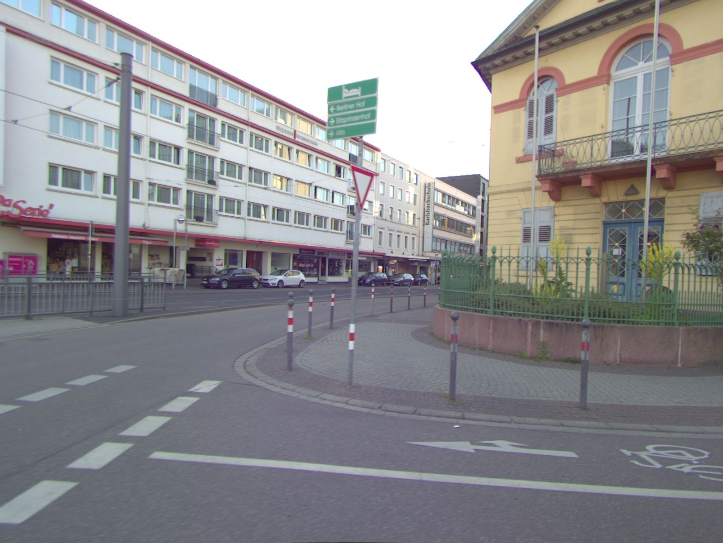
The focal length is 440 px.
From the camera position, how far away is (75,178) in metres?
26.1

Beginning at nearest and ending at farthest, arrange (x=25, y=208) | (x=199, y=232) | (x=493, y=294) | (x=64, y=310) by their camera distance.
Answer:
(x=493, y=294) < (x=64, y=310) < (x=25, y=208) < (x=199, y=232)

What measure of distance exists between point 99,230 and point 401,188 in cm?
4286

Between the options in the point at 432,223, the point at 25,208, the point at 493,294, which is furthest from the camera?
the point at 432,223

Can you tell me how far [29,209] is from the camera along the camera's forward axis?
22.2 meters

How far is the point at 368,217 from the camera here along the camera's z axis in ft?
178

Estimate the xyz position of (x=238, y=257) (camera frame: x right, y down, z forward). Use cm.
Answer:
(-1033, -115, 3694)

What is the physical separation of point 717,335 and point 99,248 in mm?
29405

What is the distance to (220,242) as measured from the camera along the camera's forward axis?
34931mm

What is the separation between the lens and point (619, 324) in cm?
742

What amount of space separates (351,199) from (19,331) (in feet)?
22.7

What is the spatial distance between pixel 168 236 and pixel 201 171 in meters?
5.85

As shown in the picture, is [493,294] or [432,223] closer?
[493,294]

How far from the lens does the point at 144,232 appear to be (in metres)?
29.4

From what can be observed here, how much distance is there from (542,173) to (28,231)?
2332 cm

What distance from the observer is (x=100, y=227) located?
2690 cm

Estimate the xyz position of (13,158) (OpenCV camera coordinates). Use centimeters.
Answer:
(-1836, -574, 2299)

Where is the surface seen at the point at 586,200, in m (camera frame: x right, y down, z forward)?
(6.88, -2.10, 13.85)

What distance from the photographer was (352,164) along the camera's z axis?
5.37m

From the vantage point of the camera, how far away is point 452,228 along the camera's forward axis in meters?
78.9

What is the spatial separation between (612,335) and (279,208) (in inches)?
1438

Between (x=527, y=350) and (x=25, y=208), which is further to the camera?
(x=25, y=208)

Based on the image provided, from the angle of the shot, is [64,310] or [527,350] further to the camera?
[64,310]
